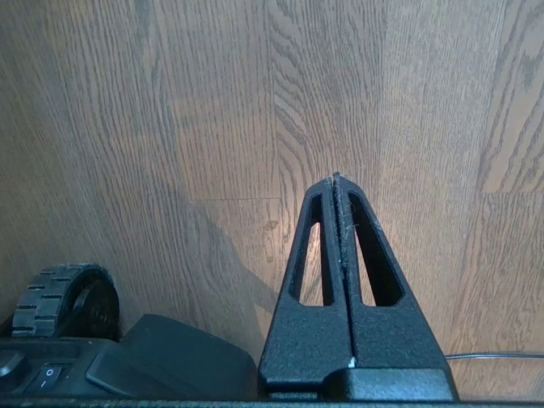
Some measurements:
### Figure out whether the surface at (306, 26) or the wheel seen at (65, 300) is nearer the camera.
The surface at (306, 26)

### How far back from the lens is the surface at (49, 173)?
49.9 cm

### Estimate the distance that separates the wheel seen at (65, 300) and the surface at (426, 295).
47.0 cm

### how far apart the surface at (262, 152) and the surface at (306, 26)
15.1 cm

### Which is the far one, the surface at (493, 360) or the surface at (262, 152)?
The surface at (493, 360)

